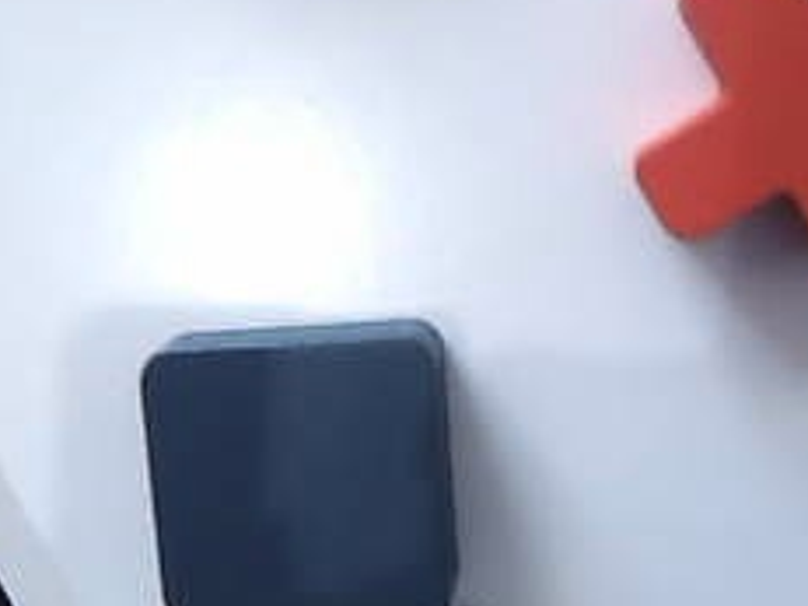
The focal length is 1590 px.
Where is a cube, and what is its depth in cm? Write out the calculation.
Position in the image: (299, 439)
Edges: (152, 488), (449, 470)
Size in the image = √((449 − 152)² + (488 − 470)²) = 298 px
Physical size ≈ 3.2 cm
Depth = focal length × physical size ÷ size in the image = 1590 × 3.2 ÷ 298 = 17.1 cm
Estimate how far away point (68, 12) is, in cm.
17.9
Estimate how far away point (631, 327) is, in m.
0.173
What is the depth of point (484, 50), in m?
0.171
